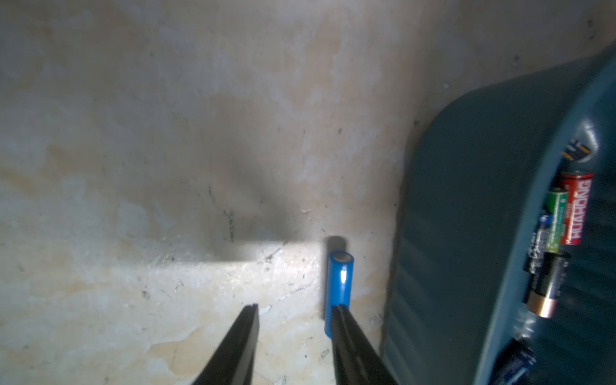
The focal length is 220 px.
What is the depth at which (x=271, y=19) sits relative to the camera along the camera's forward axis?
9.3 cm

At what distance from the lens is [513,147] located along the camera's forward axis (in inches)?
2.56

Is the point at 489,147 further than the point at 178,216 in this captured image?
No

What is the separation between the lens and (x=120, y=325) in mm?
111

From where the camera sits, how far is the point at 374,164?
119 mm

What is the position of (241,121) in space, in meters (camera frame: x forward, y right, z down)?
(0.100, -0.028, -0.031)

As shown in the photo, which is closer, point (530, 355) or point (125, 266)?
point (125, 266)

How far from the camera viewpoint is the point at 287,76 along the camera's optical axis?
9.9 centimetres

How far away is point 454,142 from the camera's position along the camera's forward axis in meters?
0.092

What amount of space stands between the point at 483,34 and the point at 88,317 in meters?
0.245

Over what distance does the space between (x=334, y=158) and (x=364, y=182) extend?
0.022 m

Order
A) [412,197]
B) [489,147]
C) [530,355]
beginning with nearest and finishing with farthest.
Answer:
[489,147], [412,197], [530,355]

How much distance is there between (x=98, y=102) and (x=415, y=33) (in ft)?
0.479

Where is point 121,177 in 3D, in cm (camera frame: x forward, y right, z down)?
(9.5, -8.0, -0.6)

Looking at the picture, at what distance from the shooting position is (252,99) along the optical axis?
0.099 metres

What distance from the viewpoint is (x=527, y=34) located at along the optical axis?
11.9 cm

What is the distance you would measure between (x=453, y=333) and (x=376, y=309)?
0.209 ft
